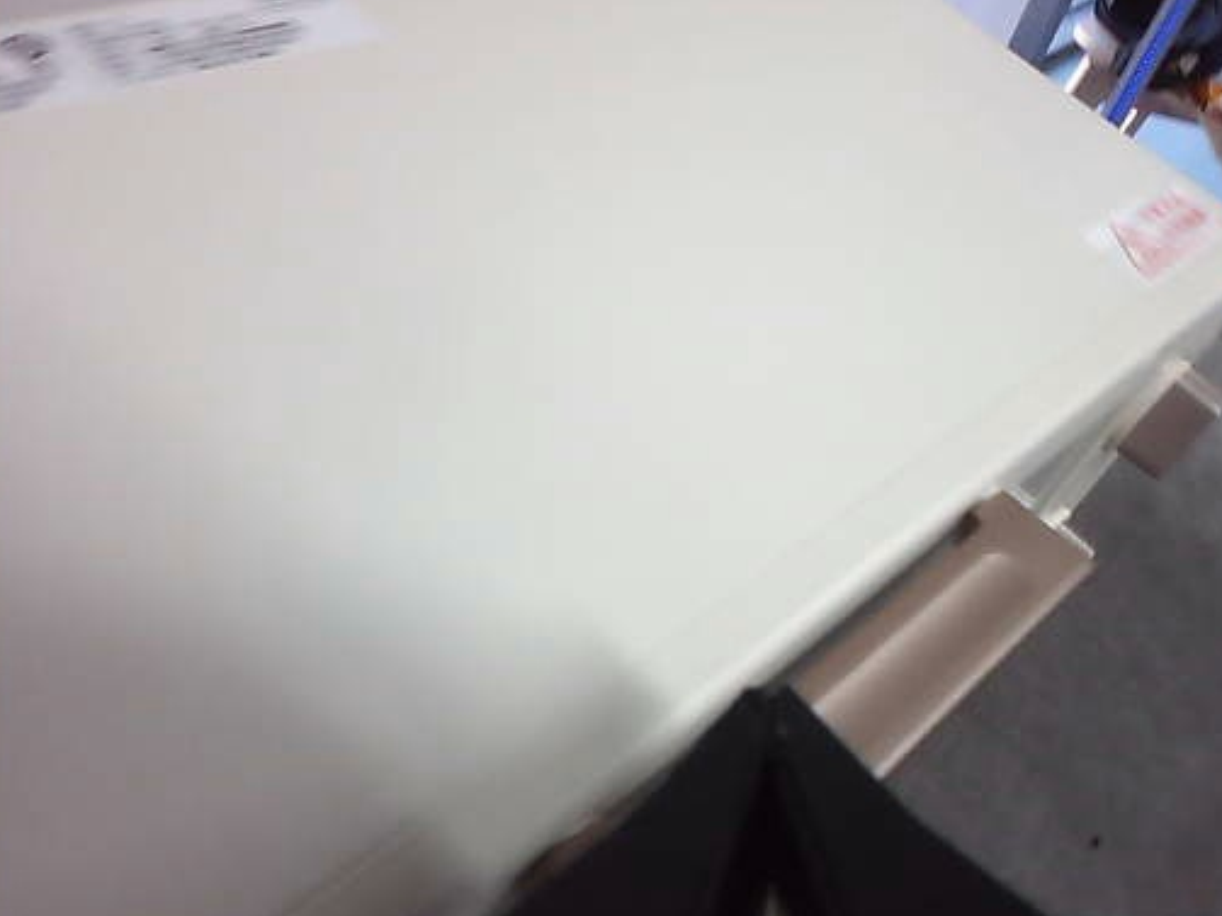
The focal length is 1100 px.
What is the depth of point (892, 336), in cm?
24.9
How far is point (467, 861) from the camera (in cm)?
15.3
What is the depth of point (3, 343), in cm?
18.3
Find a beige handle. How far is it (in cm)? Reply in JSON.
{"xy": [890, 671], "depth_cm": 20.8}
